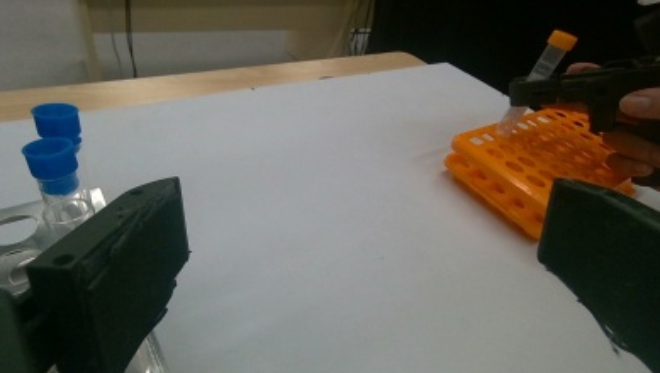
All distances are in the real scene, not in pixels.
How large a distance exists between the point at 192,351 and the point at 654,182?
1.330 ft

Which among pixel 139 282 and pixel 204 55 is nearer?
pixel 139 282

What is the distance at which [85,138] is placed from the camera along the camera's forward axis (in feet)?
1.09

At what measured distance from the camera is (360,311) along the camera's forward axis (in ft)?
0.83

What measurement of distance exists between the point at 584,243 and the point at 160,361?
7.81 inches

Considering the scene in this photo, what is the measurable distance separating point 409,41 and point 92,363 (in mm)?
1580

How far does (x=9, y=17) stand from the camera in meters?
2.08

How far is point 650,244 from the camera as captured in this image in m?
0.07

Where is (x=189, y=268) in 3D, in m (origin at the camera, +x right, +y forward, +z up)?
(-0.096, 0.249, -0.056)

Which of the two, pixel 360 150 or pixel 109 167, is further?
pixel 360 150

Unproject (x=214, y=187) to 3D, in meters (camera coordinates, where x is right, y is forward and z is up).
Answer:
(-0.100, 0.316, -0.001)

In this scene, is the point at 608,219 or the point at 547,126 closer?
the point at 608,219

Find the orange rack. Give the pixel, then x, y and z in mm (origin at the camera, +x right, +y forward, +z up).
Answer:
[520, 167], at (177, 346, 18)

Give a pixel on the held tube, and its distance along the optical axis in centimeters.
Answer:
(550,56), 33.9 centimeters

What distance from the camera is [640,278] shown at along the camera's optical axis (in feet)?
0.23

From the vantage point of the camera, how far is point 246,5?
159.2 cm

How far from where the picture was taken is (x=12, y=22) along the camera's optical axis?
2035 millimetres

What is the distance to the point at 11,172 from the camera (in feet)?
0.93

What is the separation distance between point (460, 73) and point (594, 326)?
47.8 cm
